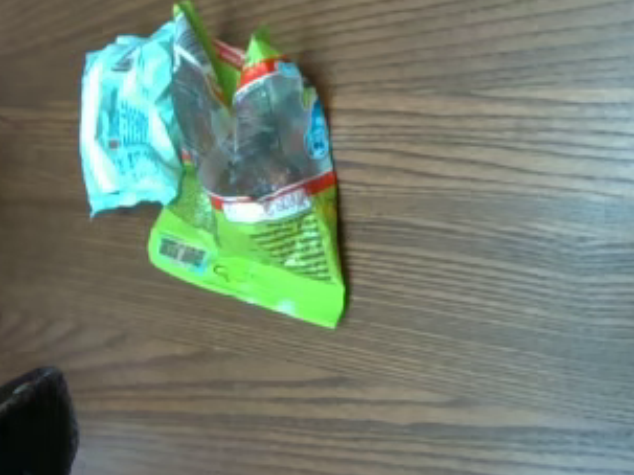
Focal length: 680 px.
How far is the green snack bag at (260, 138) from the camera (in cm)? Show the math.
True size: about 15.5 cm
Edges: (243, 299), (271, 45)
Size in the image = sqrt((271 - 243)^2 + (299 - 45)^2) = 256 px
Depth = focal length * true size / size in the image = 680 * 15.5 / 256 = 41.2 cm
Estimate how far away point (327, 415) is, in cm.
40.2
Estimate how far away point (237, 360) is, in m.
0.433
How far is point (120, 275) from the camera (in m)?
0.482
